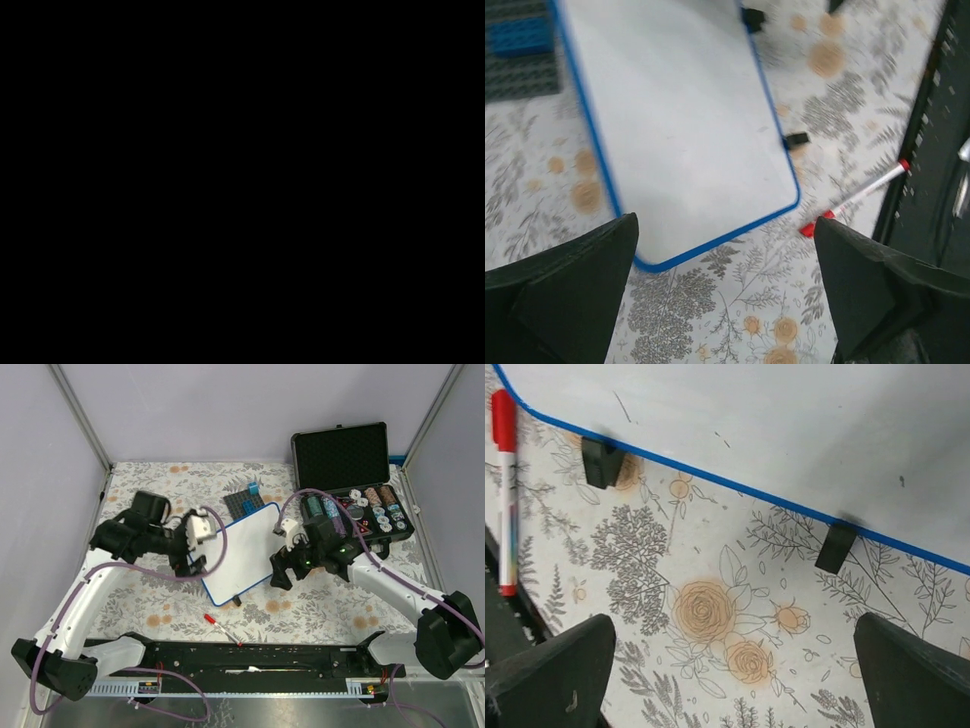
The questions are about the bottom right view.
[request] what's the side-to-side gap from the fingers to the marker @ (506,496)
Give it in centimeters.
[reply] About 15.9 centimeters to the left.
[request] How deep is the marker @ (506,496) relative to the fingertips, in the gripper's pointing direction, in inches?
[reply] Approx. 5.7 inches.
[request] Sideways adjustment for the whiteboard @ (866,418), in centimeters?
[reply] That's 4.9 centimeters to the right.
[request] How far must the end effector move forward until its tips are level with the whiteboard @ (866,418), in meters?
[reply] Roughly 0.063 meters ahead of the tips.
